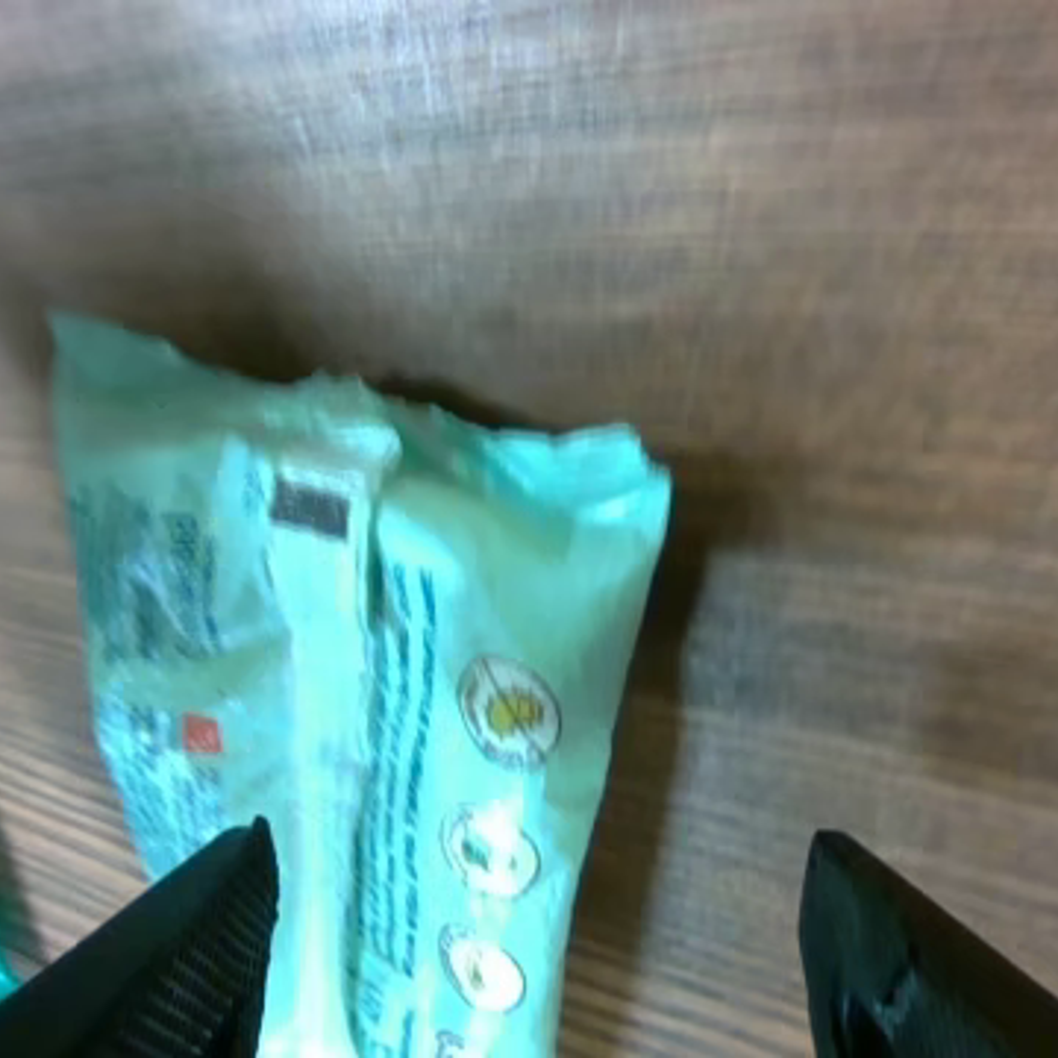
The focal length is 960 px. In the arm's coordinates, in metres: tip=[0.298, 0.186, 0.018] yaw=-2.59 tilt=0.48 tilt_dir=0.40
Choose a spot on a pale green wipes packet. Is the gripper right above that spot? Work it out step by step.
Pale green wipes packet: at (365, 562)
Where the gripper would land: (595, 797)
Gap right in the picture ≈ -0.026 m
Gap up in the picture ≈ 0.025 m
Picture right, in the arm's axes = (cos(yaw), sin(yaw)) = (cos(-2.59), sin(-2.59)) = (-0.852, -0.524)
Picture up, in the arm's axes = (-sin(yaw), cos(yaw)) = (0.524, -0.852)
Move = gap right · picture right + gap up · picture up = -0.026 · (-0.852, -0.524) + 0.025 · (0.524, -0.852) = (0.035, -0.008) m
Target = tip + move = (0.298, 0.186) + (0.035, -0.008) = (0.333, 0.178) m
Distance to move = √(0.035² + (-0.008)²) = 0.036 m
Lined up (within 0.02 m)? 0.036 ≥ 0.02, so no
